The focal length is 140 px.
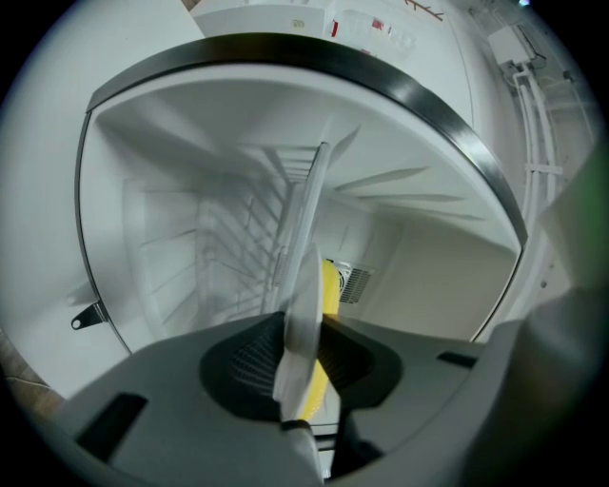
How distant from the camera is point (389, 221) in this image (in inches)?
9.80

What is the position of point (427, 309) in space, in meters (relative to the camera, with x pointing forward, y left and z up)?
(0.168, -0.189, -0.102)

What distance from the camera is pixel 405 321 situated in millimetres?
200

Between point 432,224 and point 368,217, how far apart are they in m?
0.11

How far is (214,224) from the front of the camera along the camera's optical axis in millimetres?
238

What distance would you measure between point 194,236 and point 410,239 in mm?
383

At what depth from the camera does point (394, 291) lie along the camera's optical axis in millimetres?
249

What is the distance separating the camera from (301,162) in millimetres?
109

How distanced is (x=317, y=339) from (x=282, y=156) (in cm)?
14.0

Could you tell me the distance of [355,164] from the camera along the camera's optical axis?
8.2 centimetres

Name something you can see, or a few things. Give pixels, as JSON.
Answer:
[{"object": "corn", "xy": [329, 285]}]

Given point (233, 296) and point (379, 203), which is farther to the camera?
point (233, 296)

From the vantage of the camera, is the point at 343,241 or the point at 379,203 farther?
the point at 343,241

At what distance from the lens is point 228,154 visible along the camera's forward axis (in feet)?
0.39

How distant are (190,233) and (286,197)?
16.7 cm

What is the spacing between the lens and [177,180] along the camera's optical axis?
132 mm

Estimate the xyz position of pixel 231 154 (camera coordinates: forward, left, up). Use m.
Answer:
(0.118, 0.071, 0.087)

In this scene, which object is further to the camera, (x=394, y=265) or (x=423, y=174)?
(x=394, y=265)
